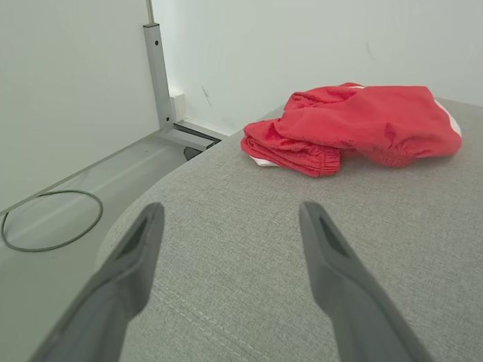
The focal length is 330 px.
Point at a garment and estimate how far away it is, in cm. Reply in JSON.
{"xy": [383, 123], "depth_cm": 28.1}
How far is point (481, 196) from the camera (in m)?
0.277
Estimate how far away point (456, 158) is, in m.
0.324
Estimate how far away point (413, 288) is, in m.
0.221
